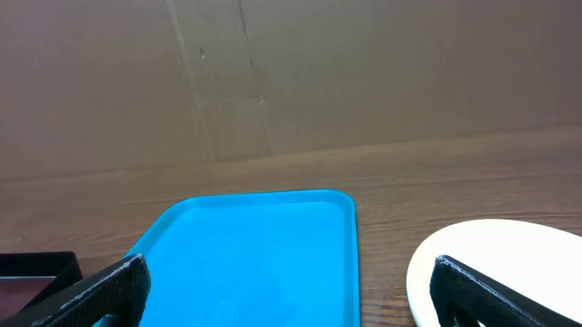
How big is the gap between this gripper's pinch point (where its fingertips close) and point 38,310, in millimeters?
62

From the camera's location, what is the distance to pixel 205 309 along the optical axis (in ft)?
1.000

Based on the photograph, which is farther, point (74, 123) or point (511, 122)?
point (74, 123)

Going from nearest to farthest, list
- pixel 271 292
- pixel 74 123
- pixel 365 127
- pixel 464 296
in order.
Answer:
pixel 464 296
pixel 271 292
pixel 365 127
pixel 74 123

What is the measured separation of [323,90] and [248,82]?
0.151 m

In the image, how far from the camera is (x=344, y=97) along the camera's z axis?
0.577 m

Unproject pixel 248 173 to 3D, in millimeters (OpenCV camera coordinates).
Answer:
(-79, 23, 587)

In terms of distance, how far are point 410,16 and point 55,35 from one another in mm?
715

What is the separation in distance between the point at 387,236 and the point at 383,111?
29.5 cm

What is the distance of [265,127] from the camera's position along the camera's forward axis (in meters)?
0.631

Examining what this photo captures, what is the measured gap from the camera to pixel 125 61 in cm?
62.1

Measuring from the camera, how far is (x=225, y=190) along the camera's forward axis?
0.542 meters

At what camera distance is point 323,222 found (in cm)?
39.8

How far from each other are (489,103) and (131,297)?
0.630 meters

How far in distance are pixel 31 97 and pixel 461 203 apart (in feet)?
3.031

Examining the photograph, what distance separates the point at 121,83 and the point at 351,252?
0.606m

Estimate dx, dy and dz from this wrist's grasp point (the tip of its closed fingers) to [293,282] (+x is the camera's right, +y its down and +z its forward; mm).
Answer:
(5, 94, 223)

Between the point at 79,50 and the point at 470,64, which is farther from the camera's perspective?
the point at 79,50

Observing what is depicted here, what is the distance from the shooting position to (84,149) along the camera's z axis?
738 mm

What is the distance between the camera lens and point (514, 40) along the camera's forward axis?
0.489 m

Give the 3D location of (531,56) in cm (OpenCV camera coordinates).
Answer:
(41.2, -17.9, 49.4)

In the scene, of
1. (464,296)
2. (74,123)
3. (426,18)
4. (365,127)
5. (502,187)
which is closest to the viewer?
(464,296)

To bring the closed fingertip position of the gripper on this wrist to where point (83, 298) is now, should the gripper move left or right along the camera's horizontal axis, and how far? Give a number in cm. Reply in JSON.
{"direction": "left", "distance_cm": 4.6}

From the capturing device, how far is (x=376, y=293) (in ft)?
0.950

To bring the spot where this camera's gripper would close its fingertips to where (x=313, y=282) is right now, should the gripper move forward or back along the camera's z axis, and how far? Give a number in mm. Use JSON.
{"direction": "forward", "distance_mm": 217}

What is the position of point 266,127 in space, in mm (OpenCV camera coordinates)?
(-46, -74, 631)

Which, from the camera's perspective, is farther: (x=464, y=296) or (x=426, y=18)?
(x=426, y=18)
